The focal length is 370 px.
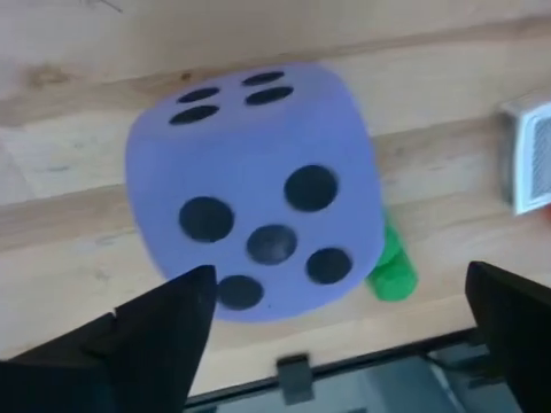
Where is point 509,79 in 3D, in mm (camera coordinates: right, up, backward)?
(119, 65, -180)

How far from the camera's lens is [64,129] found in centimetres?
17.2

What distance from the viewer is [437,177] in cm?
20.6

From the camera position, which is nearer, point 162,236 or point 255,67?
point 162,236

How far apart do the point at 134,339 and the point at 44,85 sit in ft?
0.454

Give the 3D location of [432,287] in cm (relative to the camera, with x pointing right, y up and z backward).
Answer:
(11.0, -5.7, -25.3)

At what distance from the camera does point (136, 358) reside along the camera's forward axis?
0.227ft

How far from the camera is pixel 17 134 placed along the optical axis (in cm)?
17.1

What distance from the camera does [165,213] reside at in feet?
0.380

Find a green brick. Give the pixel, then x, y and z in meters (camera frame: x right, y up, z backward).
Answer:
(394, 273), at (0.066, -0.037, -0.200)

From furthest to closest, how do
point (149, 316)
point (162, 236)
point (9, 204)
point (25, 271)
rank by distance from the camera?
point (25, 271)
point (9, 204)
point (162, 236)
point (149, 316)

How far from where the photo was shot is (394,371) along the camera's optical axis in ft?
0.981

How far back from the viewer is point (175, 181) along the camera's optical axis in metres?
0.113

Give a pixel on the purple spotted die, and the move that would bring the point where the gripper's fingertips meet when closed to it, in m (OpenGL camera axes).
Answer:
(262, 189), offset (-0.023, 0.025, -0.002)

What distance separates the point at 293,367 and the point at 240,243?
0.632ft

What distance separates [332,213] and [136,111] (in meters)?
0.106

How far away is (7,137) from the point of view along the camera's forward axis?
0.171 meters

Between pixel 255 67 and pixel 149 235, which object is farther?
pixel 255 67

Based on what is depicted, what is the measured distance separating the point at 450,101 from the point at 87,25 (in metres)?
0.167
